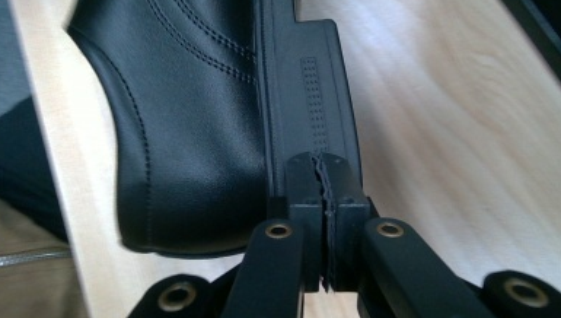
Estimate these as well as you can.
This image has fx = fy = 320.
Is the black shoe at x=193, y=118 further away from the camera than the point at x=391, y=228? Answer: yes
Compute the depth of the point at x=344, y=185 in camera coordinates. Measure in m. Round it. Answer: 0.08 m
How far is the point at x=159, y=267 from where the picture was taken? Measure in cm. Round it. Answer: 19 cm
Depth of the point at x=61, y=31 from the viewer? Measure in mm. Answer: 232 mm
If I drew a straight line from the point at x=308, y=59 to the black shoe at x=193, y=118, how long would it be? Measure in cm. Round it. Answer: 5 cm
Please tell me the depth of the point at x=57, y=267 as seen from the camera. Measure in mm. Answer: 254 mm
